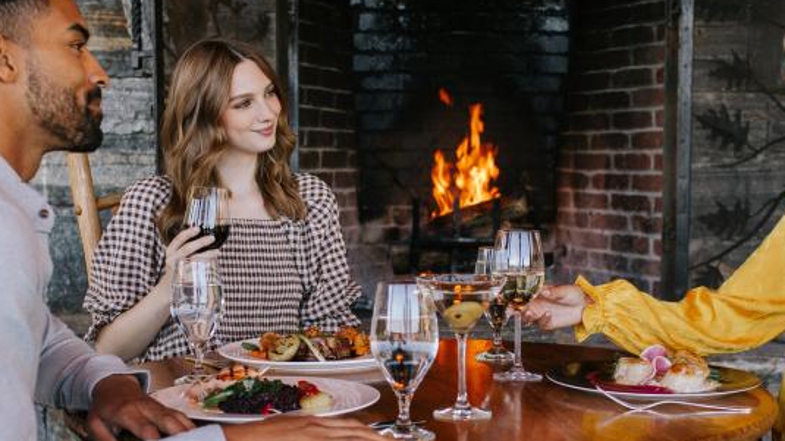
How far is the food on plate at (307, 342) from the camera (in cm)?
195.4
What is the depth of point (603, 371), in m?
1.83
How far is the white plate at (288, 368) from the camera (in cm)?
186.3
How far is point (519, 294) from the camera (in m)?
1.98
